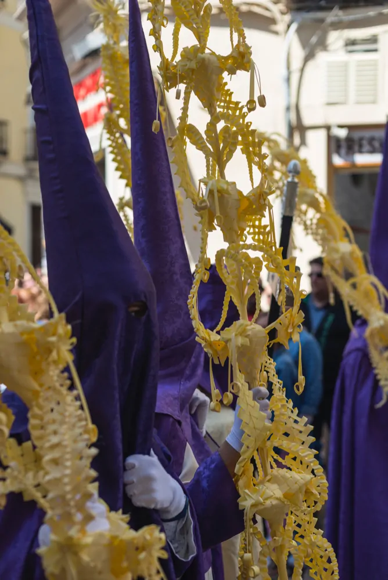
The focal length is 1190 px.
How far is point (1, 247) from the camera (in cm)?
223.9
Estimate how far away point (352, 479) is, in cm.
367.3
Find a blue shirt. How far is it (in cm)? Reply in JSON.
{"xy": [308, 372], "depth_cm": 478.0}
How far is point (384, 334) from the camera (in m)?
3.624
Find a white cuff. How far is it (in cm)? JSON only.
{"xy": [181, 537], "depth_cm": 250.2}
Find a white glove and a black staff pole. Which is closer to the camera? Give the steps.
White glove: at (153, 486), depth ≈ 239.6 cm
Black staff pole: at (284, 235), depth ≈ 310.8 cm
Compare the depths: 239.6 < 310.8
Closer: white glove
